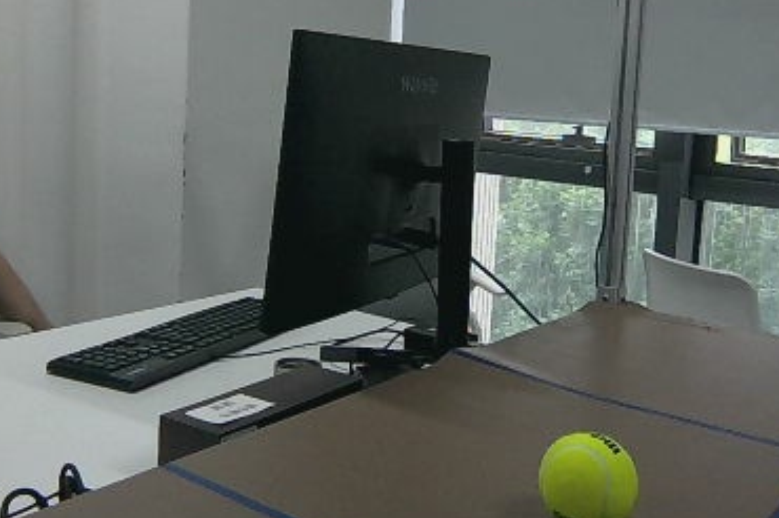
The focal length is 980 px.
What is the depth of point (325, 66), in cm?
101.6
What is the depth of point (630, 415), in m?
0.921
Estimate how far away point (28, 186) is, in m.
2.567
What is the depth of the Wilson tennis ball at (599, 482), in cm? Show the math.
True size ~ 6.6 cm
Edges: (540, 482), (636, 482)
Size in the image = 636 - 540 = 96 px
Depth = focal length * true size / size in the image = 980 * 6.6 / 96 = 67.4 cm
